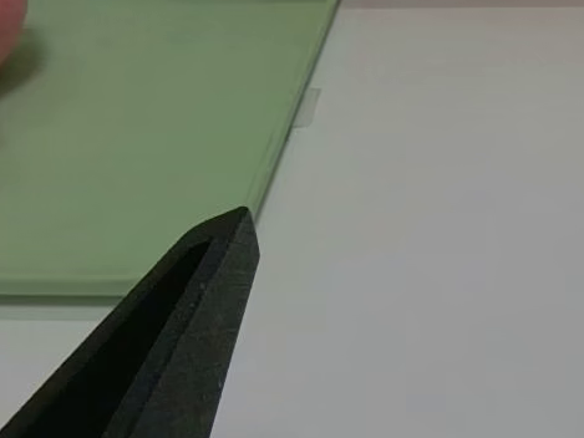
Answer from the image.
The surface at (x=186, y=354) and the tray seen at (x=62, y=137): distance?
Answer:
Roughly 28.7 centimeters.
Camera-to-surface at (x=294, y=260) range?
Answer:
About 28.5 centimeters.
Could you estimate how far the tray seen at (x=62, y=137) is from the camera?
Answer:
Somewhere near 36.7 centimeters.
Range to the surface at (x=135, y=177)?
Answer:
Looks like 33.6 centimeters.
